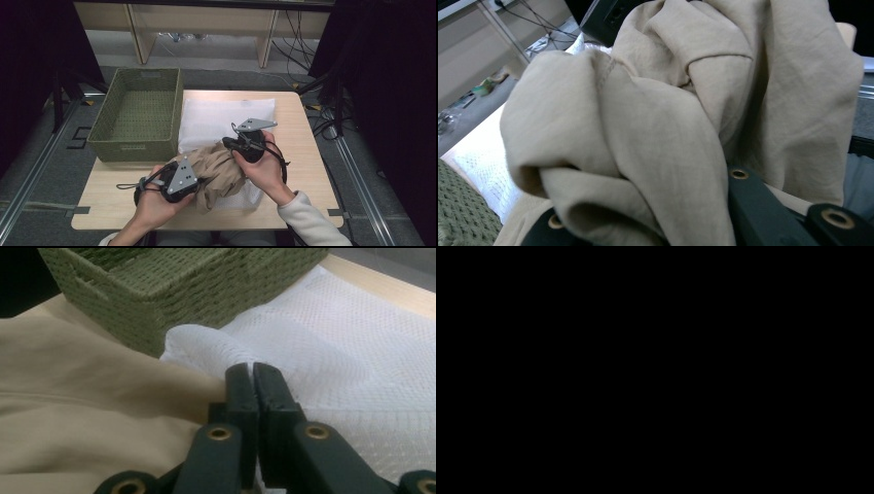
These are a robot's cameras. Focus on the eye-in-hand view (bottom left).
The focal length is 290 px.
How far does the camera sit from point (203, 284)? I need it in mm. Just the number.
295
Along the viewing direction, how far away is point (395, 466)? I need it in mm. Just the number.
202
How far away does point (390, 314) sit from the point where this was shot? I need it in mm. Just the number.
388
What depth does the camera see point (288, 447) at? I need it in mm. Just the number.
76
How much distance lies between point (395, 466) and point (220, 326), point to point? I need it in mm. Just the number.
233
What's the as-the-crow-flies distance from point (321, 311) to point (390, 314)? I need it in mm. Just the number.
93
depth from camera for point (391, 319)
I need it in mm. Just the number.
380
